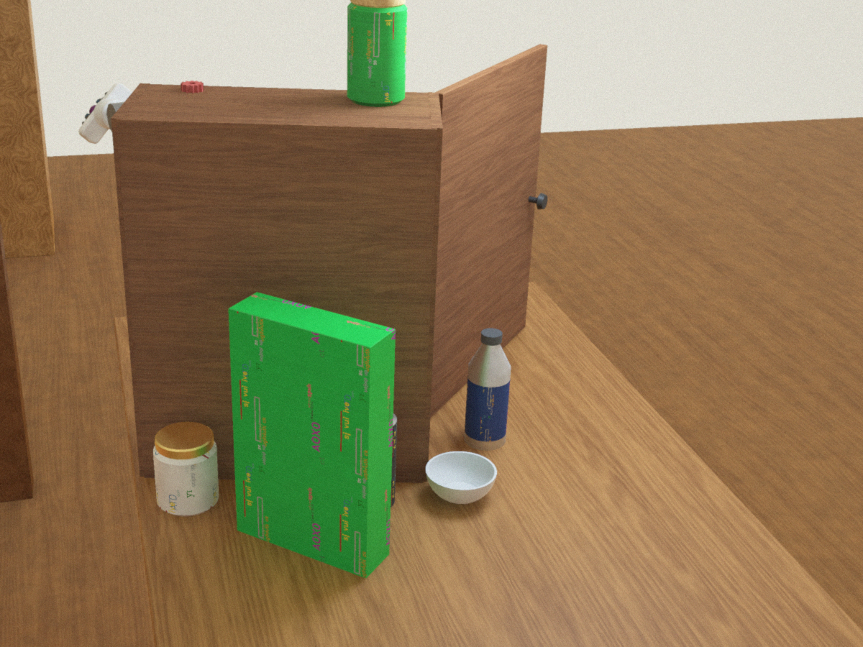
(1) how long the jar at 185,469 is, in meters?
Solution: 0.12 meters.
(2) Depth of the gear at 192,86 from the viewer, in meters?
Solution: 1.51 meters.
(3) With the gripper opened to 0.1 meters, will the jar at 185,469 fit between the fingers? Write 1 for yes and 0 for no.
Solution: 1
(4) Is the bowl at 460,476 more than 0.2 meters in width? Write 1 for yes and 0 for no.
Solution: 0
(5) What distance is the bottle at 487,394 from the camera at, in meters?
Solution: 1.66 meters.
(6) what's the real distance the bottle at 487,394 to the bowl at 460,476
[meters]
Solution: 0.12 meters.
